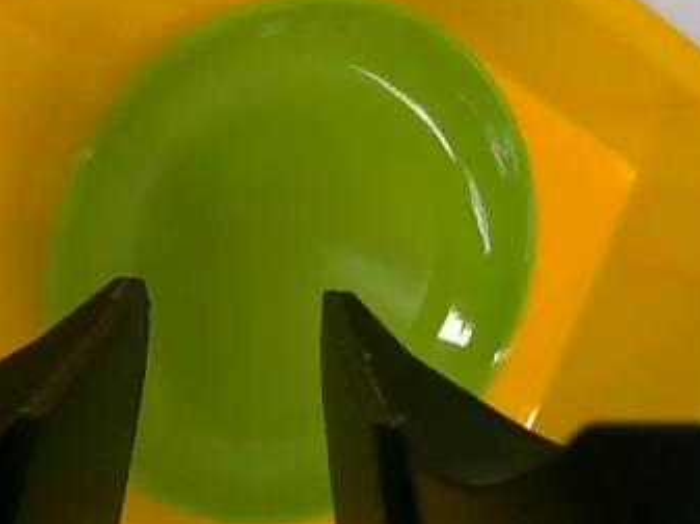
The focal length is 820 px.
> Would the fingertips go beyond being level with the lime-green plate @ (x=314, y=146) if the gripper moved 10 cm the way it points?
yes
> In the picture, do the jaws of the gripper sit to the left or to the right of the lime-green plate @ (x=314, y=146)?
left
